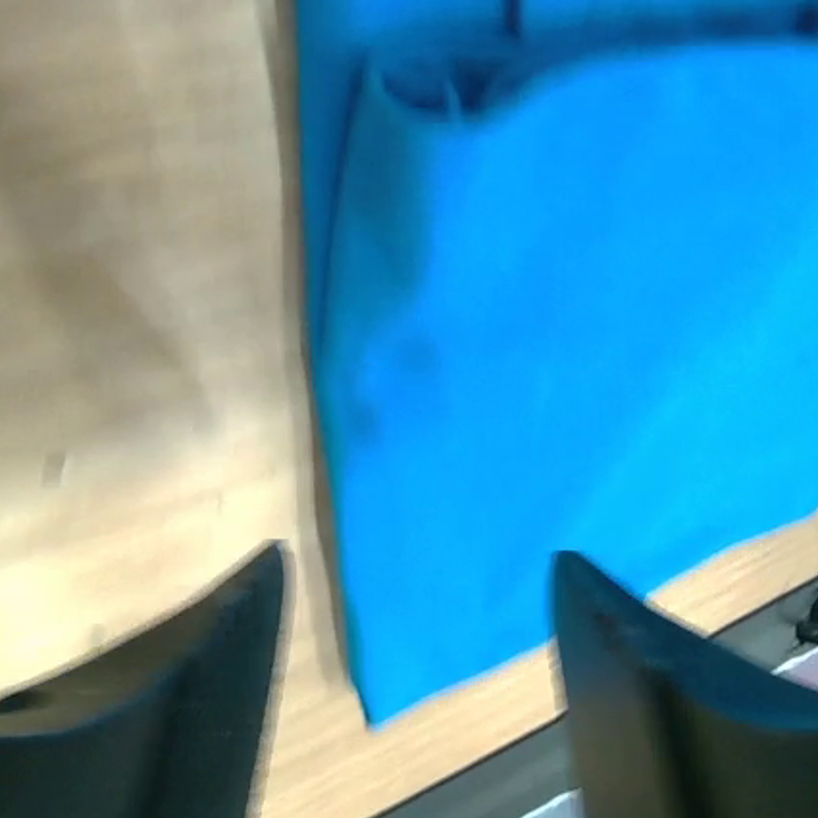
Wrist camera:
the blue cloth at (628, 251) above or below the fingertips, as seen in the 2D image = above
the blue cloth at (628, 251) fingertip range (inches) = 3.3
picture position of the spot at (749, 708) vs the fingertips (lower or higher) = lower
